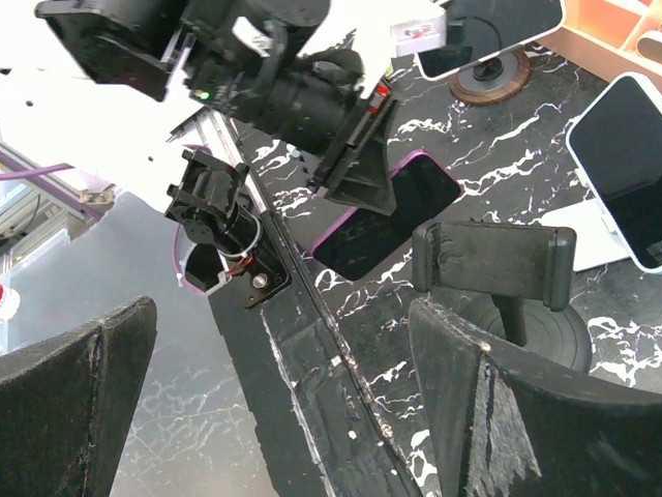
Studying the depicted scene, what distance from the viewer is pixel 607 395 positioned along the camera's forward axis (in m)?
0.069

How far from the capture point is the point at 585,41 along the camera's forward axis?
0.491 metres

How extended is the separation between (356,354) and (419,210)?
165 mm

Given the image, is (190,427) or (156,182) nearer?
(156,182)

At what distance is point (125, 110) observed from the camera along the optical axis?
0.466m

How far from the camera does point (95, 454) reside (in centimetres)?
10.3

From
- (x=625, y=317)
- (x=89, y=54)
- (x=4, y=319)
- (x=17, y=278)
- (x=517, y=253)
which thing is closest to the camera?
(x=517, y=253)

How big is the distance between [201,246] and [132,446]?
27.0 centimetres

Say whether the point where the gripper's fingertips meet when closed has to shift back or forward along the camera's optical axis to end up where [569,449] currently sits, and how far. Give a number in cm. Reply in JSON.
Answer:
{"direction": "back", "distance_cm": 8.5}

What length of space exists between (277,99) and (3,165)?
22.90 inches

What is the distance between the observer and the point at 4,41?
0.297 m

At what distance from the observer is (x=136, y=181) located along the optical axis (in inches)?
17.93

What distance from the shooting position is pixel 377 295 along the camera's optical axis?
0.488 meters

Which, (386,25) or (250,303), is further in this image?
(250,303)

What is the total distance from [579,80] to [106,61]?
49.0cm

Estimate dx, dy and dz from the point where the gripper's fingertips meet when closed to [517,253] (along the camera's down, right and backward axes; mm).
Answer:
(-17, 106, -71)

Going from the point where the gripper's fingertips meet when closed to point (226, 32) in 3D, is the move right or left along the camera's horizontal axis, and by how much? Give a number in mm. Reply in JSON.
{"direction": "left", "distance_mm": 45}

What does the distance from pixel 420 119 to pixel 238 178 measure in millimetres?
246

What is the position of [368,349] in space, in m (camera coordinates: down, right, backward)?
(0.104, 0.038, -0.464)

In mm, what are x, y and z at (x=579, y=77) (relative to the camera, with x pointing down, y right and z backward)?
(-192, 279, -519)

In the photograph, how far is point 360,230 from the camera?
45.7 cm

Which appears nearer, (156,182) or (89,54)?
(89,54)

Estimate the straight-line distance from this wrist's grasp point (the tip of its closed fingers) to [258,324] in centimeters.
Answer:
39.7

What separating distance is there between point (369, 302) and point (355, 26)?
283 mm

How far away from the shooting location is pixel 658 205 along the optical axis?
33.2 cm

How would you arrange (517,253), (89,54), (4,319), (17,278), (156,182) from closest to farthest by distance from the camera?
(517,253) < (89,54) < (156,182) < (4,319) < (17,278)

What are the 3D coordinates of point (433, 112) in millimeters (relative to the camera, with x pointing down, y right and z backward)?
(-172, 130, -578)
